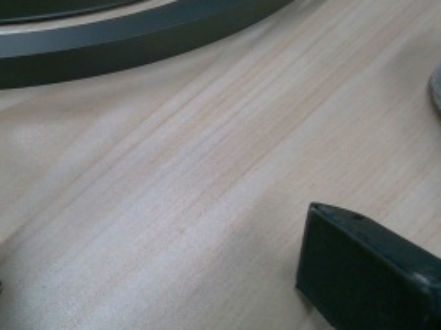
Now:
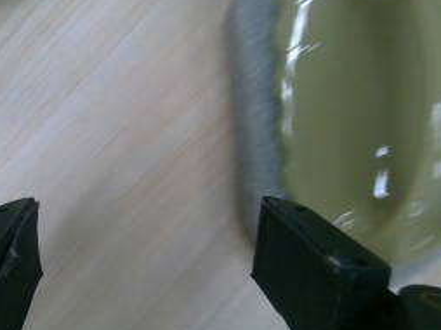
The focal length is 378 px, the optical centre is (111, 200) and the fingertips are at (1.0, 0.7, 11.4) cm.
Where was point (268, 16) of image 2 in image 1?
out of view
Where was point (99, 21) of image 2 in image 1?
[282, 97]
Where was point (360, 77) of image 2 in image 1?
out of view
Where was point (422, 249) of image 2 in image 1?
out of view
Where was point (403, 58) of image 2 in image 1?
out of view
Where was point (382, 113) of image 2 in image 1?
out of view
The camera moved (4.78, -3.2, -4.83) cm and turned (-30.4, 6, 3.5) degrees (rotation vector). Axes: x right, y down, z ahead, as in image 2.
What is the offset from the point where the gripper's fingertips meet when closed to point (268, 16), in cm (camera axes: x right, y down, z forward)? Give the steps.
In image 1: out of view, so can't triangulate
Depth ≈ 13.6 cm
Right of the camera = (x − centre x) × depth ÷ focal length = (268 − 111) × 13.6 ÷ 378 = 5.6 cm
Down from the camera = (y − centre y) × depth ÷ focal length = (16 − 200) × 13.6 ÷ 378 = -6.6 cm
From the fingertips = (right, down, depth) − fingertips = (5.6, -6.6, 13.6) − (1.0, 0.7, 11.4) = (4.6, -7.3, 2.2) cm
Between the fingers? no
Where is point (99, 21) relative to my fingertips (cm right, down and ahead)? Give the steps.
In image 1: (282, 97)
Lens distortion: small
With the camera's turn undone = (282, 97) rotated by (30.4, -6, -3.5) degrees = (273, -187)
Shift in y = -187 − 21 = -208 px
Pixels from centre = -187 − 200 = -387 px
Depth = (focal length × move down − pixels from centre × move ahead) ÷ shift = (378 × (-3.2) − (-387) × (-4.83)) ÷ (-208) = (-1209.6 − 1869.21) ÷ (-208) = -3078.81 ÷ (-208) = 14.8 cm
Right of the camera = (x − centre x) × depth ÷ focal length = (99 − 111) × 14.8 ÷ 378 = -0.5 cm
Down from the camera = (y − centre y) × depth ÷ focal length = (21 − 200) × 14.8 ÷ 378 = -7.0 cm
From the fingertips = (right, down, depth) − fingertips = (-0.5, -7.0, 14.8) − (1.0, 0.7, 11.4) = (-1.5, -7.7, 3.4) cm
Between the fingers? no
